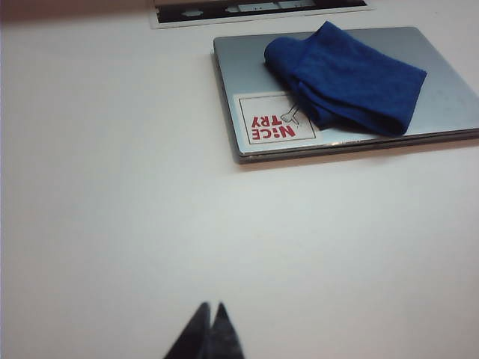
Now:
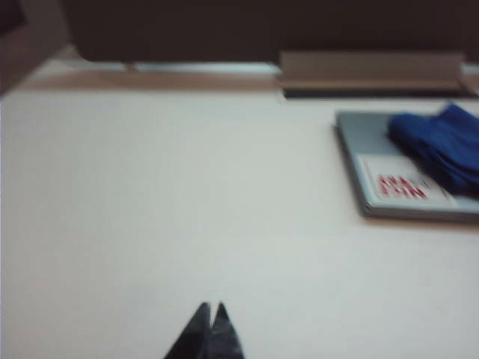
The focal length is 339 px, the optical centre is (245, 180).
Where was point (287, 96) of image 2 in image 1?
[160, 18]
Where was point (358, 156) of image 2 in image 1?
[233, 96]
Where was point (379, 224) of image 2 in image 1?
[253, 170]
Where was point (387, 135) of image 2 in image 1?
[265, 65]
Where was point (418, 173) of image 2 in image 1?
[291, 108]
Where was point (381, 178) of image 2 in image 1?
[254, 120]
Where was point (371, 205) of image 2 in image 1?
[242, 152]
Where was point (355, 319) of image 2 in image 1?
[224, 274]
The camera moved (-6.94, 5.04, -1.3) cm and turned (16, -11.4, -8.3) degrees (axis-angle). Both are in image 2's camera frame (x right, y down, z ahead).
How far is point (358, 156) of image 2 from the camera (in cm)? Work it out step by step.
Match in image 1: (233, 96)
Lens distortion: small
With the camera's turn undone = (233, 96) rotated by (-16, 11.4, 8.3) degrees = (306, 196)
Shift in x = 306 - 358 = -52 px
Pixels from centre = 306 - 245 = 61 px
Depth = (focal length × move right - pixels from centre × move ahead) / shift = (339 × (-6.94) - 61 × (-1.3)) / (-52) = (-2352.66 - (-79.3)) / (-52) = -2273.36 / (-52) = 43.7 cm
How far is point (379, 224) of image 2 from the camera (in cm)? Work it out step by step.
Match in image 1: (253, 170)
Lens distortion: small
With the camera's turn undone = (253, 170) rotated by (-16, 11.4, 8.3) degrees = (318, 274)
Shift in x = 318 - 379 = -61 px
Pixels from centre = 318 - 245 = 73 px
Depth = (focal length × move right - pixels from centre × move ahead) / shift = (339 × (-6.94) - 73 × (-1.3)) / (-61) = (-2352.66 - (-94.9)) / (-61) = -2257.76 / (-61) = 37.0 cm
